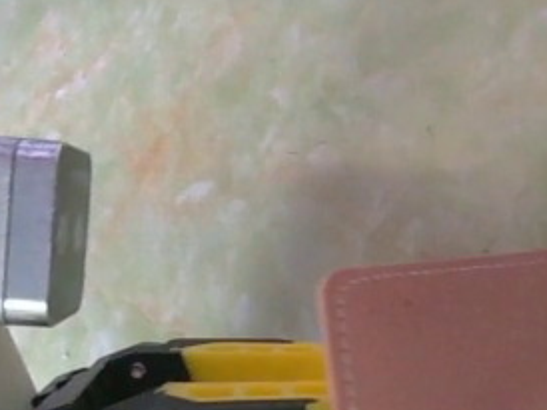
Operator: How far is pixel (418, 327) from me, looking through this camera? A rough figure will do.
Robot: roughly 144 mm
Operator: How far is pixel (72, 213) to pixel (418, 327)? A rough figure will do.
Robot: roughly 87 mm
Operator: Which of pixel (52, 391) and pixel (152, 31) is the camera farther from?
Robot: pixel (152, 31)
Operator: Of pixel (160, 113) and pixel (112, 371), which lies nearer to the camera?
Robot: pixel (112, 371)
Operator: Depth of pixel (288, 161) from the viewer? A rough figure will do.
Robot: roughly 294 mm
Operator: How much distance separates the camera from pixel (72, 213)? A rough figure will do.
Robot: roughly 186 mm
